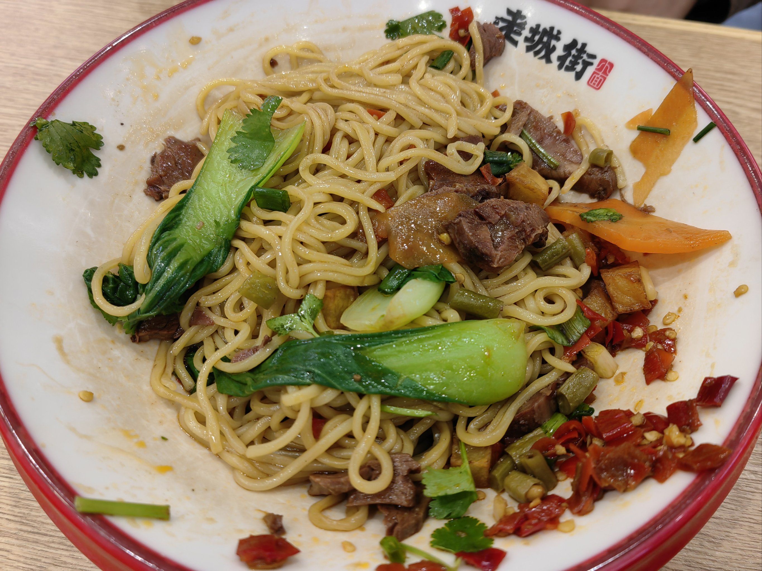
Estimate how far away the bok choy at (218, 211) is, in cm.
20.2
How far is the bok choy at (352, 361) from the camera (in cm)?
16.6
